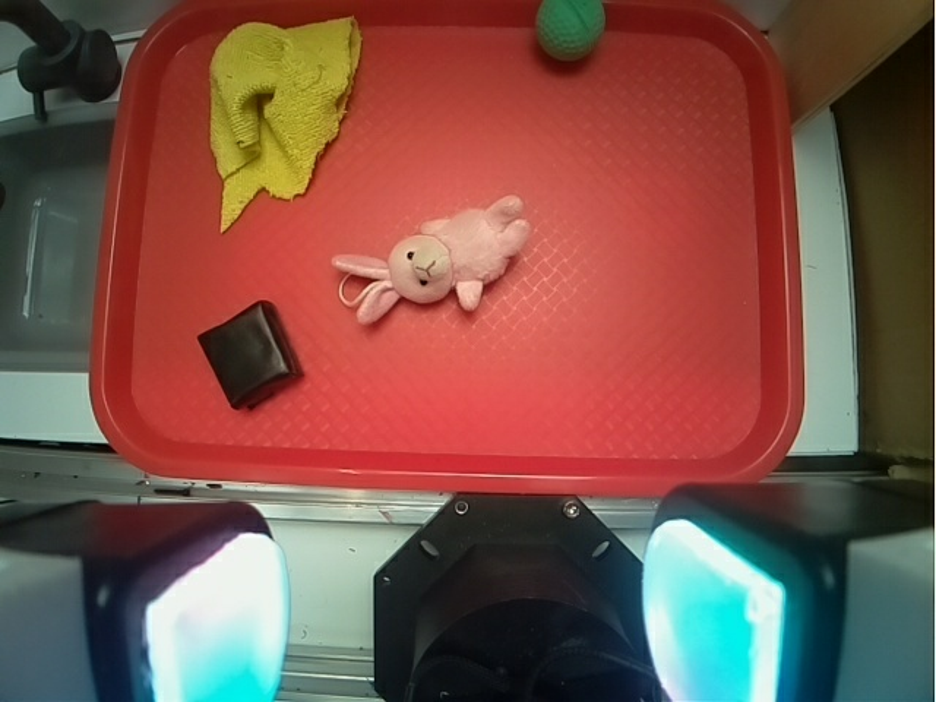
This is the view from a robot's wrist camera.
<question>Suppose a robot must pull the small black glossy block located at x=250, y=354, not push it, so it lines up with the image centre. Which side of the small black glossy block located at x=250, y=354 should the gripper hold, left or right?</question>
<answer>right</answer>
<question>Which way do you tap the knitted green ball, left or right in this view, to open the gap between it and the small black glossy block located at x=250, y=354?</question>
<answer>right</answer>
<question>If you faced the camera, which of your ears, right or left, would be farther from the bright yellow terry cloth located at x=282, y=91?</question>
<answer>left</answer>
<question>If the image were mistakenly rotated a full 360 degrees, which side of centre would the glossy red plastic tray located at x=644, y=291 land on, right or left?</question>
<answer>right</answer>
<question>Does dragging the bright yellow terry cloth located at x=282, y=91 leftward take it away from the middle of the image?</question>
<answer>yes</answer>
<question>Suppose you trimmed away the left half of the picture. Would most of the glossy red plastic tray located at x=644, y=291 remain?</question>
<answer>yes</answer>
